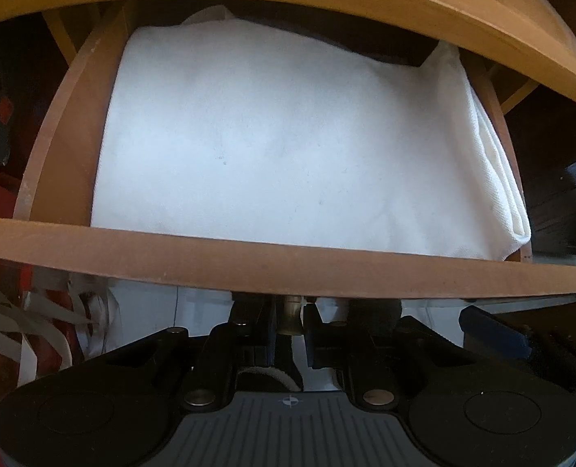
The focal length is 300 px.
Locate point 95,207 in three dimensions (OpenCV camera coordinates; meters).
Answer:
(-0.133, -0.018, 0.179)

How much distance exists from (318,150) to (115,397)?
0.603ft

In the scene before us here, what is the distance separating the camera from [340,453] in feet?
0.15

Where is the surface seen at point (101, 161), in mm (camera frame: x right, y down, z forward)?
(-132, -51, 182)

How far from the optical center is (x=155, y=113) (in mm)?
192

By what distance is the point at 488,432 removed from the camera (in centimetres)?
4.2

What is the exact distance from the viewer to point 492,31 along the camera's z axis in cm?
9.9

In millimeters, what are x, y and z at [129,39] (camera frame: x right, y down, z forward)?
(-129, -158, 185)

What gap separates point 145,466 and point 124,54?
0.842ft

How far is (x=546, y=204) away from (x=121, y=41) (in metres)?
0.48

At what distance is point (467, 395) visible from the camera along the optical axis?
0.178 feet

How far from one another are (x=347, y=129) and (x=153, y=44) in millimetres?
168

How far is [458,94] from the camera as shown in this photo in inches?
7.28

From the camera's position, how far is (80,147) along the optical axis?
0.15 meters

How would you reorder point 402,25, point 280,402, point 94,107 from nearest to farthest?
point 280,402
point 402,25
point 94,107

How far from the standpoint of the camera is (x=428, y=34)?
0.11 metres

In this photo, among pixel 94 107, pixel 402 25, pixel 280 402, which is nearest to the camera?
pixel 280 402

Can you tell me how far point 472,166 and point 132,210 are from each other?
23.2 cm

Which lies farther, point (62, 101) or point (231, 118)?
point (231, 118)

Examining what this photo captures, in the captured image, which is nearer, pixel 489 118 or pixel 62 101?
pixel 62 101

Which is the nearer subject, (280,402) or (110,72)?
(280,402)

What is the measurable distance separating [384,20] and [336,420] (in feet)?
0.48

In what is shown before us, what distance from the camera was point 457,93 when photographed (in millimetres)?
186
